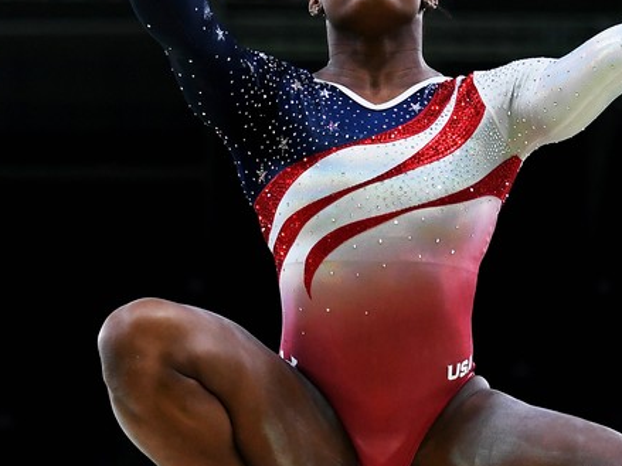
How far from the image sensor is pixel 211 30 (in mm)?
6988

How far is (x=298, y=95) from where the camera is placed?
707cm

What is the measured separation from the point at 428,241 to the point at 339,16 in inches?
27.3

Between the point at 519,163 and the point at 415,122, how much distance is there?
9.5 inches

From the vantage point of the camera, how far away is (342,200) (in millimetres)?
6818

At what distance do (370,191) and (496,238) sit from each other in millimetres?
16641

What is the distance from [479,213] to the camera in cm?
693

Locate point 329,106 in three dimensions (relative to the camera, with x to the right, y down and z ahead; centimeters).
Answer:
(4, -24, 706)

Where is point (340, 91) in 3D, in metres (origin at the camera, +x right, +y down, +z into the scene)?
(0.06, -0.27, 7.14)

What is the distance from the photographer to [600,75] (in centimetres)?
679

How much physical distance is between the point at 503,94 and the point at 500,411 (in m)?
0.67

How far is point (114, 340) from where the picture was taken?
6.36 meters

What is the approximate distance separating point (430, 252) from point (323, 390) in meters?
0.32

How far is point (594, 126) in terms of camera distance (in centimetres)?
2282

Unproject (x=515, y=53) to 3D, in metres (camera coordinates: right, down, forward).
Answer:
(1.09, -0.96, 19.84)

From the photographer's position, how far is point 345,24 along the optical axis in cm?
732

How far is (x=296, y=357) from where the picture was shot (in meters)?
6.84

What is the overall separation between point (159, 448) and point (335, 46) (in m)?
1.30
